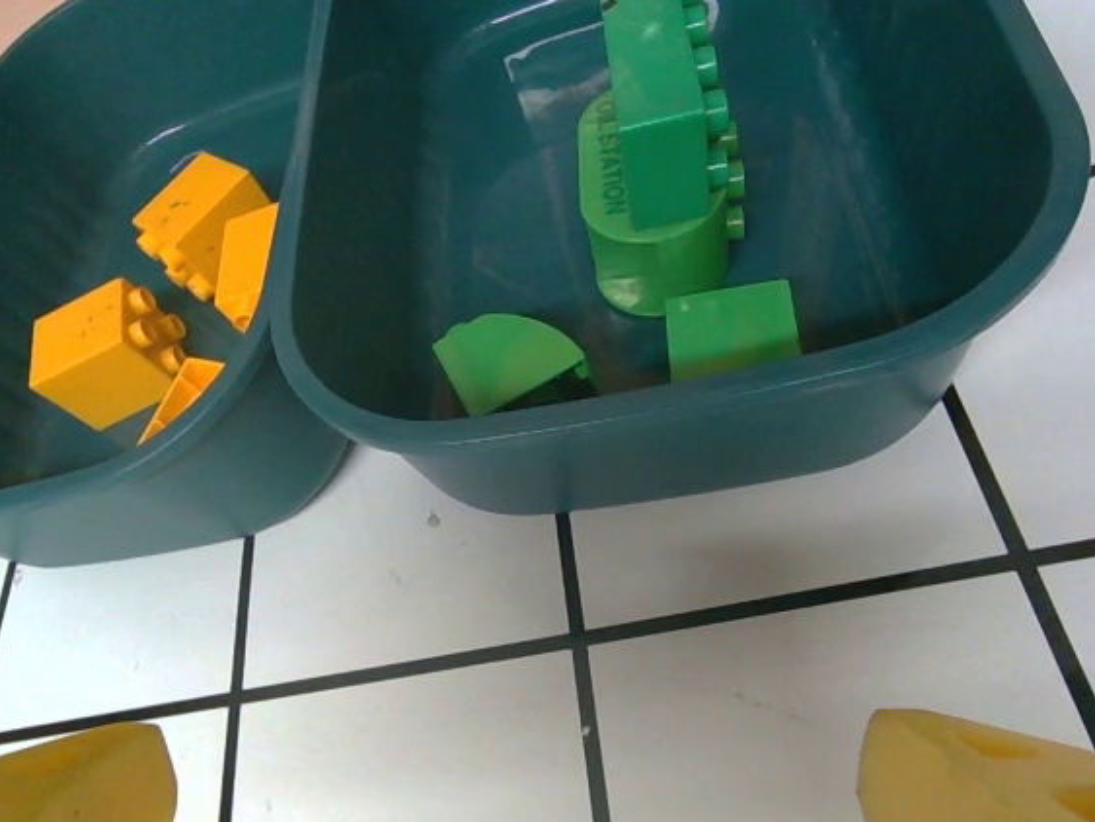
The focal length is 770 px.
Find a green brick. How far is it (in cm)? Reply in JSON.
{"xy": [725, 330], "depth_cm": 19.4}
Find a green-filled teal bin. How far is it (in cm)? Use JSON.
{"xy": [916, 141], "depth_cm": 19.3}
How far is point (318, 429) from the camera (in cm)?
21.4
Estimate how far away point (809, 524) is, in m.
0.185
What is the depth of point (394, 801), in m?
0.188
